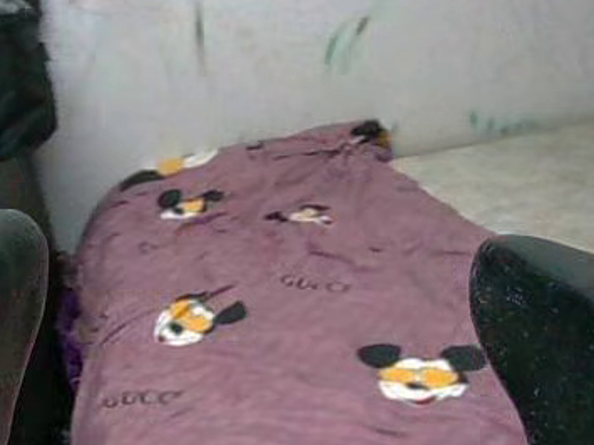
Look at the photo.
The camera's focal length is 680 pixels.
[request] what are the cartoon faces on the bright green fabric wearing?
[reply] the fabric is actually a dusty purple-pink, and the faces on it wear orange glasses.
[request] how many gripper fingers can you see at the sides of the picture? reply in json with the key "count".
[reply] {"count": 2}
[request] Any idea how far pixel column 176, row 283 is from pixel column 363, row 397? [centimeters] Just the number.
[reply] 37.2
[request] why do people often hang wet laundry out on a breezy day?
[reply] moving air carries moisture away, so the clothes dry faster.
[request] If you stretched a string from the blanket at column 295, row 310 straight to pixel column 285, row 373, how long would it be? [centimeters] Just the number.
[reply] 13.1
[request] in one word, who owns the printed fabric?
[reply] unknown
